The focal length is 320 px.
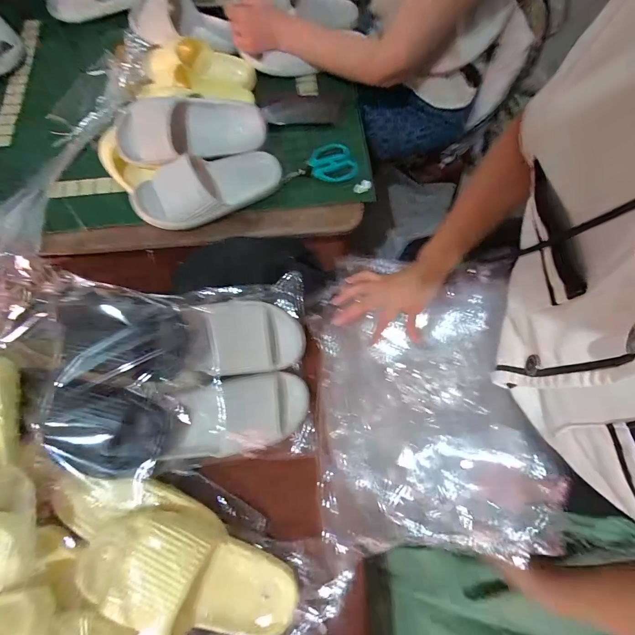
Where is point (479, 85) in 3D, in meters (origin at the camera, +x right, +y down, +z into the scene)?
(0.392, -0.563, 0.778)

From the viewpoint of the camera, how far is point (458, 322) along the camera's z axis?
19.10 inches

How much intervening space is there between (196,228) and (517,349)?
0.54 metres

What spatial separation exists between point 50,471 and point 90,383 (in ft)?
0.45

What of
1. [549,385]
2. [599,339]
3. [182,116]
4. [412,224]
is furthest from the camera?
[412,224]

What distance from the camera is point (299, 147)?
0.69m

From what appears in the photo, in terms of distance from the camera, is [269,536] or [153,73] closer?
[269,536]

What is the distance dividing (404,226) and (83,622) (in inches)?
48.81

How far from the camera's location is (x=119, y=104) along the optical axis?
2.261 feet

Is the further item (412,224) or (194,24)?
(412,224)

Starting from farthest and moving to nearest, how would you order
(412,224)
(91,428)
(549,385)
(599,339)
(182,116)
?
(412,224)
(182,116)
(91,428)
(549,385)
(599,339)

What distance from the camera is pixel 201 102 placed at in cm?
56.3

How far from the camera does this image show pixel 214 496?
0.46 metres

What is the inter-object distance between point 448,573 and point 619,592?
1.255ft

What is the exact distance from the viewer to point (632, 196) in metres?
0.18

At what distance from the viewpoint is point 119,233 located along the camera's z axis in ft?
1.99

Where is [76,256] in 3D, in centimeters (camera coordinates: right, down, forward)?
(-45.7, -11.5, 60.8)

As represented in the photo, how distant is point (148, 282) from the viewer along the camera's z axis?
1.846 ft

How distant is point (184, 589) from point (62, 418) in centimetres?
24.3

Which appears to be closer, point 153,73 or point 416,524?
point 416,524

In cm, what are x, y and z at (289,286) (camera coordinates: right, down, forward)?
(-4.4, -4.9, 50.7)

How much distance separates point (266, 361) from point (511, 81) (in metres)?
0.88

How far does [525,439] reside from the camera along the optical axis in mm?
408
